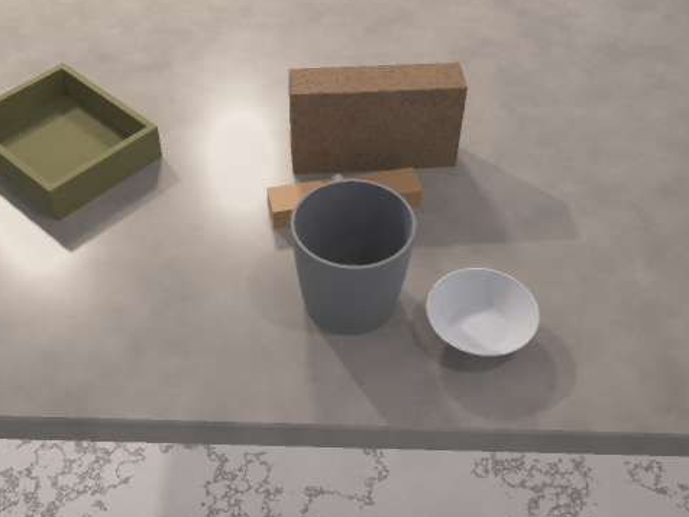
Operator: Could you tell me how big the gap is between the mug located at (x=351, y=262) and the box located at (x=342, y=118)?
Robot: About 7.1 centimeters.
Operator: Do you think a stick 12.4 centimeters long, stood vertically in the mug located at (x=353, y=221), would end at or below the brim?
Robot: No.
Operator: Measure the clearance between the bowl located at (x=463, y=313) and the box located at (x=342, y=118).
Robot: About 14.4 centimeters.
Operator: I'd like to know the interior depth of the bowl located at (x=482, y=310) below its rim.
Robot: About 2.0 centimeters.
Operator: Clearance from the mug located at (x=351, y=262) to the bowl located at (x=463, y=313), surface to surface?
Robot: About 2.1 centimeters.
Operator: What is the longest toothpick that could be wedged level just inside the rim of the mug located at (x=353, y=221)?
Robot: About 8.5 centimeters.
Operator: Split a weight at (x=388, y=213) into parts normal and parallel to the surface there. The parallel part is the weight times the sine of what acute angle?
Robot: About 86°.
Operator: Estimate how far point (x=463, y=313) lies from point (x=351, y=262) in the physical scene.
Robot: About 10.1 centimeters.
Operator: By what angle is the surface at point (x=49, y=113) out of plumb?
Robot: About 89°.
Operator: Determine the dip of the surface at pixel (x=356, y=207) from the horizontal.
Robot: About 85°.
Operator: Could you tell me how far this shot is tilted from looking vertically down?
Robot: About 42°.
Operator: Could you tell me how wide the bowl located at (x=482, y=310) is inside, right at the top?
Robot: About 8.2 centimeters.
